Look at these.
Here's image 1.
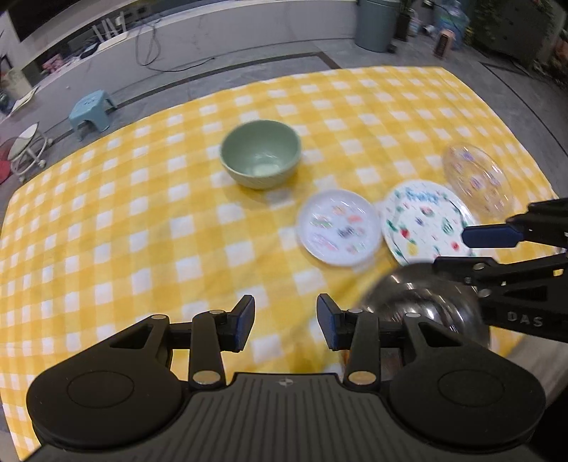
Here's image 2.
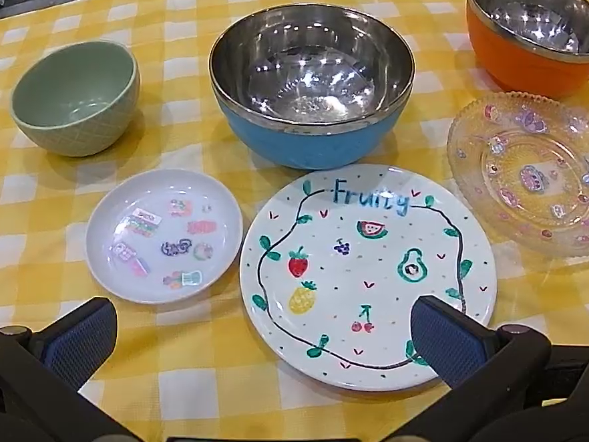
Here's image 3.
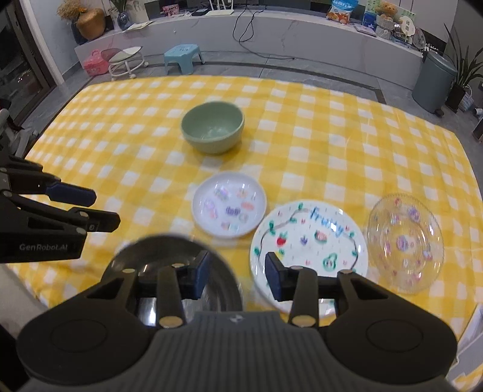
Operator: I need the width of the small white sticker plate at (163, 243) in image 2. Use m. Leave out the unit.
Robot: 0.101
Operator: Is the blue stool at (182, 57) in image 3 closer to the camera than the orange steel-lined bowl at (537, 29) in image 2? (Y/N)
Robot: N
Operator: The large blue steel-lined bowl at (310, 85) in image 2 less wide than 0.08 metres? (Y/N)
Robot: N
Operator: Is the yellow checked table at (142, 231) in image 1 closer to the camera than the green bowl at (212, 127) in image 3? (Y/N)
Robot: Y
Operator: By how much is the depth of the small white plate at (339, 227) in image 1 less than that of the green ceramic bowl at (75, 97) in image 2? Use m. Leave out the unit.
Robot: 0.063
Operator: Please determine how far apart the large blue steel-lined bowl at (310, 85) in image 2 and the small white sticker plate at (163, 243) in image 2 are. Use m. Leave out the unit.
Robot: 0.149
